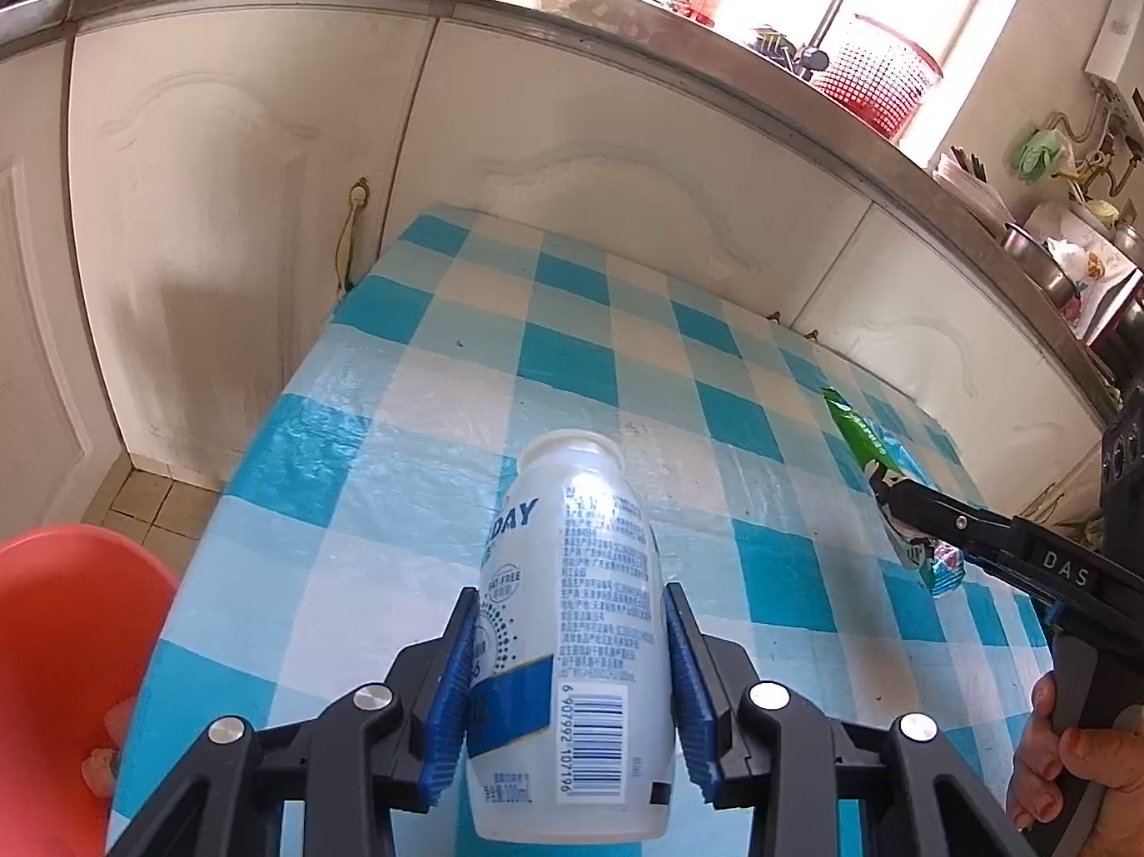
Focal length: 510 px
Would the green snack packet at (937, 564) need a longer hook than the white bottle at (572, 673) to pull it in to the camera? yes
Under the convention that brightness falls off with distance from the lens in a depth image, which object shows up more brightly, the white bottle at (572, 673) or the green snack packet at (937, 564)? the white bottle
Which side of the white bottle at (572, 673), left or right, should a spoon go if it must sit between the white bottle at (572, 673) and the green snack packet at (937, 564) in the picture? right
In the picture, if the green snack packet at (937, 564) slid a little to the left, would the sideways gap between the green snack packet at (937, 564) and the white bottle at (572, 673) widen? no
